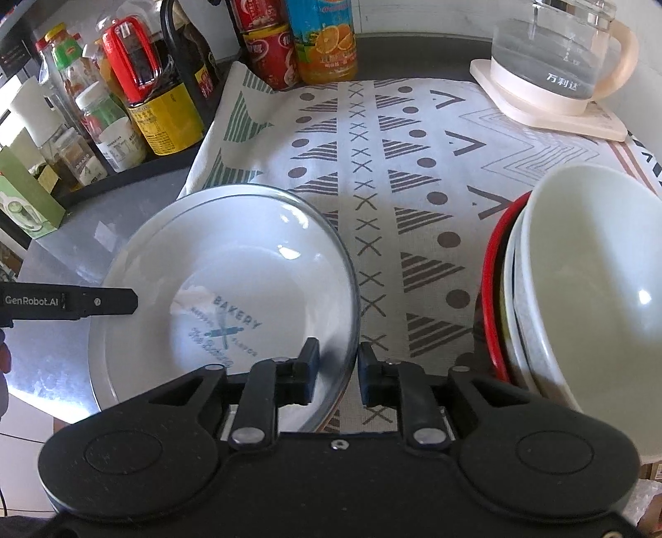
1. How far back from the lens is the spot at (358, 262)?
22.5 centimeters.
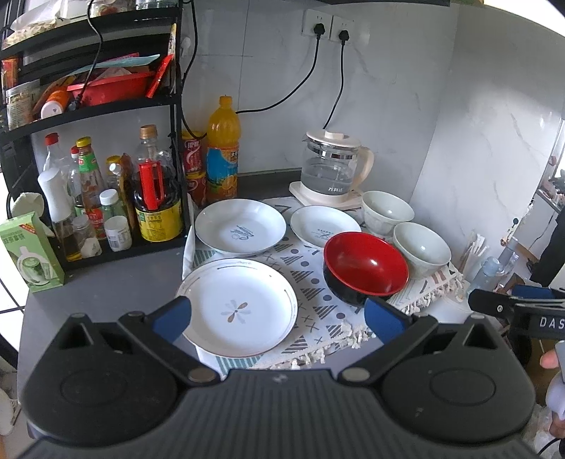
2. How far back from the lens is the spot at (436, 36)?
69.9 centimeters.
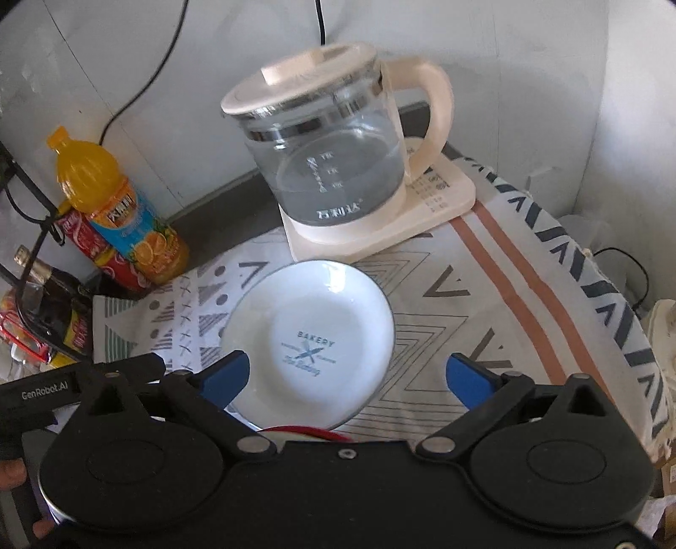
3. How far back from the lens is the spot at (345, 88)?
21.3 centimeters.
